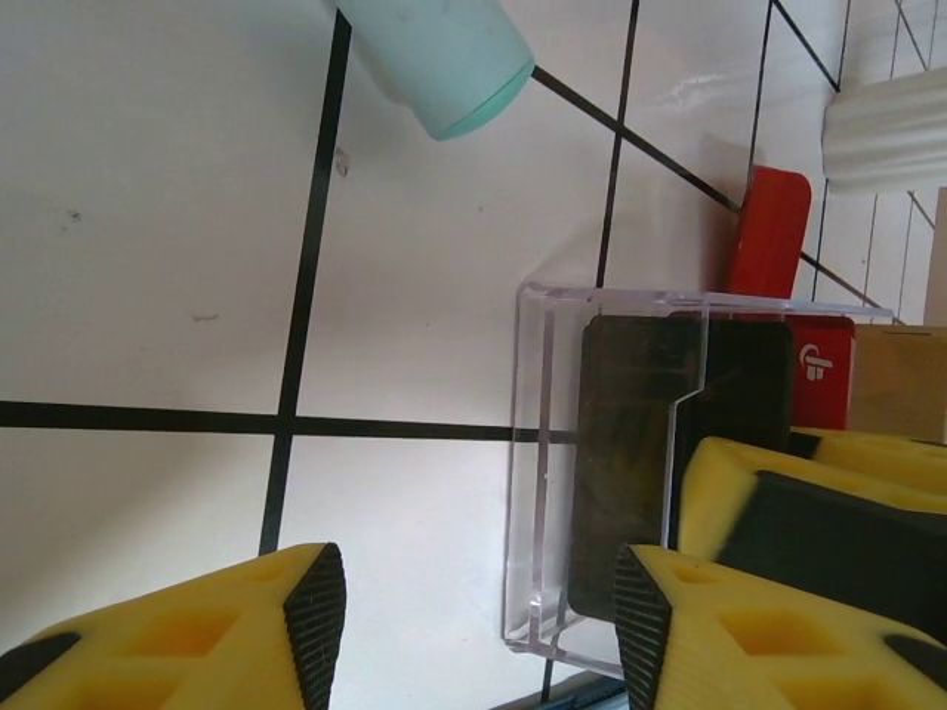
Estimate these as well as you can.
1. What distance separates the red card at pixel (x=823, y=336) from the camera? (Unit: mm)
180
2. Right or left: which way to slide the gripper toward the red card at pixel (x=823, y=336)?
right
